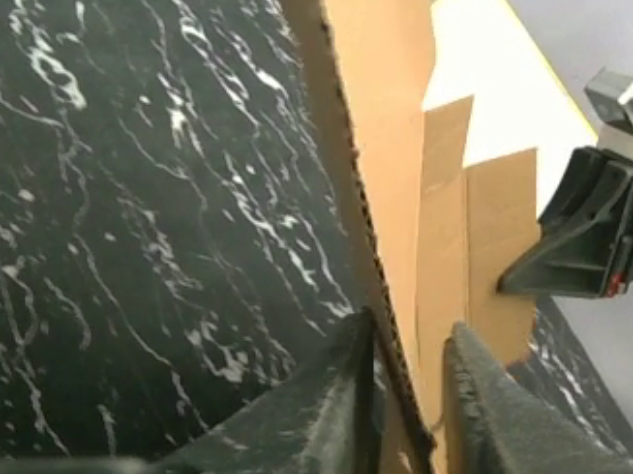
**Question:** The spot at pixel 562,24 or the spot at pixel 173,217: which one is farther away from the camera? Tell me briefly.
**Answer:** The spot at pixel 562,24 lies farther out.

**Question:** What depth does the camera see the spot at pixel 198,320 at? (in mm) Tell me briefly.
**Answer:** 454 mm from the camera.

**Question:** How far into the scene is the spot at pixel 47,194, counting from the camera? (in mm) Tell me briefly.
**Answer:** That's 426 mm.

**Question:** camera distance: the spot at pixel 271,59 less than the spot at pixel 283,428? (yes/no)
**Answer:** no

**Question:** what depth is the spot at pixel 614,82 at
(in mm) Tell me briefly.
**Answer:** Depth: 516 mm.

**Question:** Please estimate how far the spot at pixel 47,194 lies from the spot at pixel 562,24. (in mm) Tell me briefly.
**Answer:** roughly 667 mm

